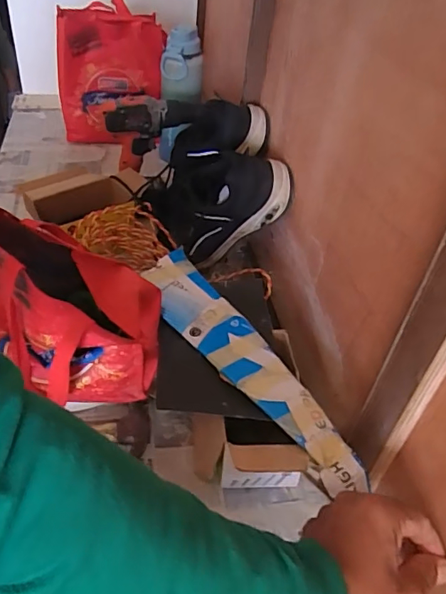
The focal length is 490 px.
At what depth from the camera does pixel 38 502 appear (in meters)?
0.259

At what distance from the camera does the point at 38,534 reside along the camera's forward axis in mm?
261

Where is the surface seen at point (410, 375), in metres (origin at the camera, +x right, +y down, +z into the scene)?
(0.151, 0.062, 0.412)

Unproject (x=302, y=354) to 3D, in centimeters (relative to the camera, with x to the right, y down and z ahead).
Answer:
(10.4, 7.5, 67.2)

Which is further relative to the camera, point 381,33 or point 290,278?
point 290,278

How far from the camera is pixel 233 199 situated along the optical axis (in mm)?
666

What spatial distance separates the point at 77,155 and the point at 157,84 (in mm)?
243

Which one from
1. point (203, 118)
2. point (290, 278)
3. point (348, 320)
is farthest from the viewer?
point (203, 118)

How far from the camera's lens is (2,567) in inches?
10.18

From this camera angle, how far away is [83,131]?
106.1 centimetres

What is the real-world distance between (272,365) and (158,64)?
2.410 ft

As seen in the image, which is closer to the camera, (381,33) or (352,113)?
(381,33)

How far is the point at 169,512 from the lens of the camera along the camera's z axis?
0.303 meters

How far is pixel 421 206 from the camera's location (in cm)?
39.4

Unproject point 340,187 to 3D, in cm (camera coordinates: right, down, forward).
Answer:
(12.7, -12.1, 53.3)

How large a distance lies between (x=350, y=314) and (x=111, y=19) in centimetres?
82.0

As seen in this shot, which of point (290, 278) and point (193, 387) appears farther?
point (290, 278)

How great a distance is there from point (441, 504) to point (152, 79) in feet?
3.068

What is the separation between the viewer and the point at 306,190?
0.641m

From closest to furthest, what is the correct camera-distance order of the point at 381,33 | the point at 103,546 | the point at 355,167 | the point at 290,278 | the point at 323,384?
the point at 103,546
the point at 381,33
the point at 355,167
the point at 323,384
the point at 290,278

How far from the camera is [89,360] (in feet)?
1.794

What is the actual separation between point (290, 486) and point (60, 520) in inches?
14.66

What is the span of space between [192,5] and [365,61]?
51.45 inches
